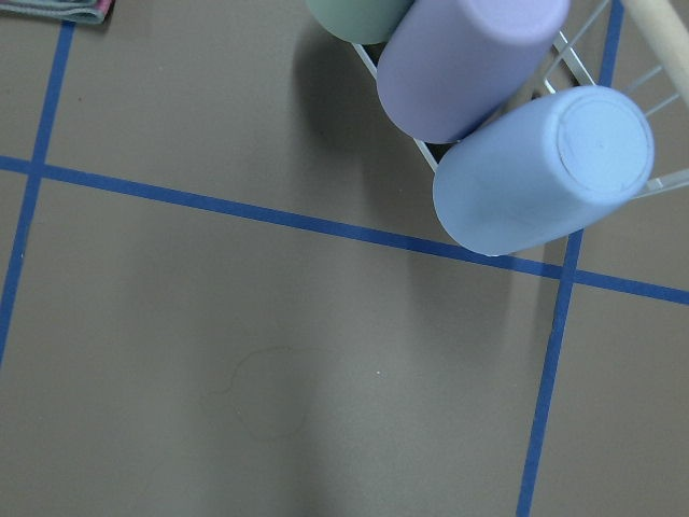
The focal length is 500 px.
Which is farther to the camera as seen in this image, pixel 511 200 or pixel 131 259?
pixel 131 259

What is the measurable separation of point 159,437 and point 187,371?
0.174 ft

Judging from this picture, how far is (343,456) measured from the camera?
14.44 inches

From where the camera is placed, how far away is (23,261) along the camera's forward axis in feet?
1.19

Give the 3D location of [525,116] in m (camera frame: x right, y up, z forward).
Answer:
(0.083, 0.064, 0.228)

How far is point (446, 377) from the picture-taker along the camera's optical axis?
1.211 feet

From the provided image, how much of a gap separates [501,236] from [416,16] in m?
0.12

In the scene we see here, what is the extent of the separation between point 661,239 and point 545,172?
218mm

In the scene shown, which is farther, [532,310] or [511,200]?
[532,310]

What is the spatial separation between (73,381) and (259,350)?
5.44 inches

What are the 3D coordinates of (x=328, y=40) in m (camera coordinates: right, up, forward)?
(-0.012, 0.161, 0.370)

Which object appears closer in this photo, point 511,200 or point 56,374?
point 511,200

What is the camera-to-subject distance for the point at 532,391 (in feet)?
1.21

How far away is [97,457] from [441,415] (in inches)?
10.05

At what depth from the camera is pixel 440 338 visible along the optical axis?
36.9cm

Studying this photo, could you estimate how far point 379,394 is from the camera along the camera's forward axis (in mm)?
368

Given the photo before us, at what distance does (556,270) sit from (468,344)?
0.09 metres

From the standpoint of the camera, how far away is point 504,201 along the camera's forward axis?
24.1 centimetres

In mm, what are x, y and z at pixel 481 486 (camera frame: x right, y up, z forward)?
(102, -170, 368)

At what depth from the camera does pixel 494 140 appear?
0.24 metres

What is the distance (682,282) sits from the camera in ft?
1.22
